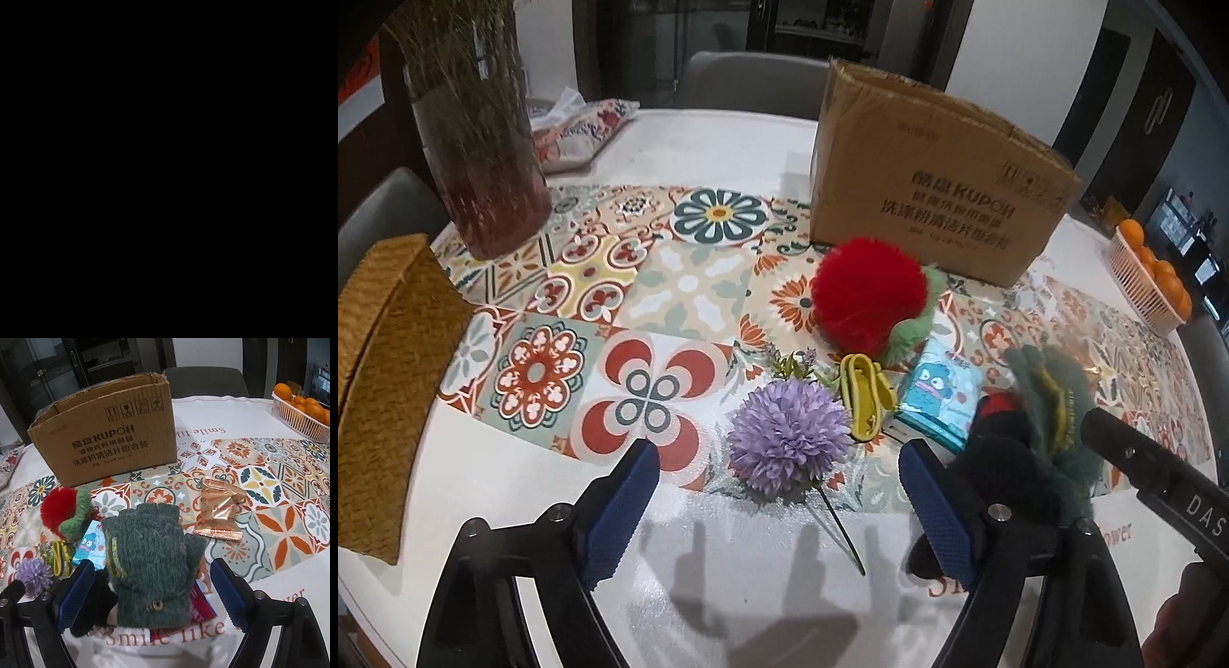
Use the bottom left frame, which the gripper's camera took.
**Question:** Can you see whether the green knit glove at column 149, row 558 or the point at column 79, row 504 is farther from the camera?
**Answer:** the point at column 79, row 504

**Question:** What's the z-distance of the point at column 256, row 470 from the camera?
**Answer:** about 28.1 cm

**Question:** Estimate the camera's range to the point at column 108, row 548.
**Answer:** about 13.4 cm

